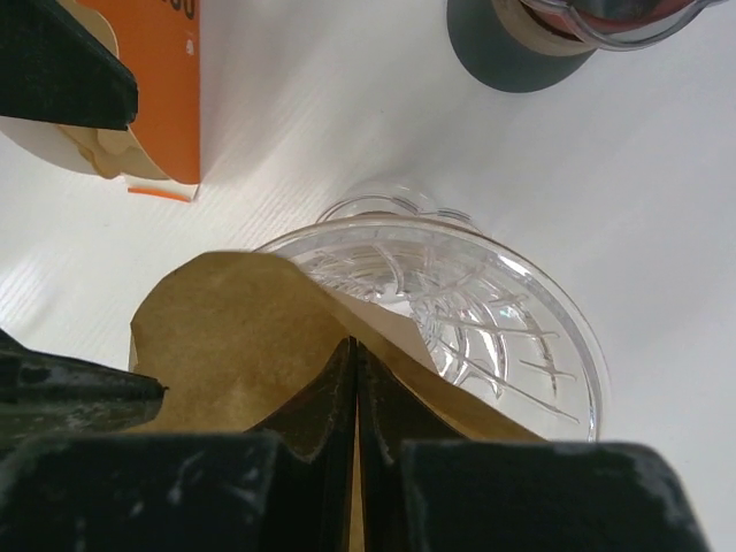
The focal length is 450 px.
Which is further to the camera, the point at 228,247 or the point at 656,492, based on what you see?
the point at 228,247

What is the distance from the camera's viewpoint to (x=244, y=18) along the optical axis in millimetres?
270

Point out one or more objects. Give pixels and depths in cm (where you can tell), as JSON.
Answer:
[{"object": "brown paper coffee filter", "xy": [230, 335]}, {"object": "orange pack", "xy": [161, 92], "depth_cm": 23.4}, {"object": "dripper", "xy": [495, 335]}]

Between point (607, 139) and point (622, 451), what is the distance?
299 mm

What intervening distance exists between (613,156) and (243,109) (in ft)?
0.78

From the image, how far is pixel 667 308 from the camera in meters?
0.31

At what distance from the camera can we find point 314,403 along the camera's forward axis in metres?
0.09

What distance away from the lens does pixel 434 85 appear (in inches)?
10.90

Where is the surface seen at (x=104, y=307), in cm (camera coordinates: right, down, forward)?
(-19.7, 2.1, 33.4)

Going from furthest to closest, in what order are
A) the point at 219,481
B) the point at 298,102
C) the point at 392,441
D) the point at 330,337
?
the point at 298,102 > the point at 330,337 > the point at 392,441 > the point at 219,481

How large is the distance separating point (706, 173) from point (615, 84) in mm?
84

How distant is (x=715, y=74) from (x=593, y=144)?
77mm

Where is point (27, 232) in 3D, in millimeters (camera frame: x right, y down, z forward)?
(-244, -34, 319)

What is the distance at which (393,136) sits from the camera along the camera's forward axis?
28.7 cm

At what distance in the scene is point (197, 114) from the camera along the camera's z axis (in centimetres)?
28.4

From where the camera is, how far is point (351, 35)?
0.27m

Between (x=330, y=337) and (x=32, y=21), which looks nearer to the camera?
(x=32, y=21)

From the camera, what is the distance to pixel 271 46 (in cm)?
27.4
